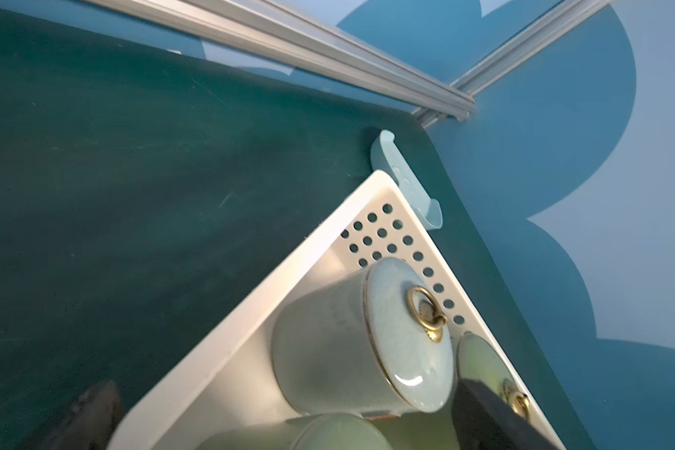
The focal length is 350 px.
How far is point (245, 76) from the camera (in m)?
0.344
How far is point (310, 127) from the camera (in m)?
0.385
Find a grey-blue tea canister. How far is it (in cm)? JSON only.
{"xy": [363, 354], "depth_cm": 17.4}
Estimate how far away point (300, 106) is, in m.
0.390
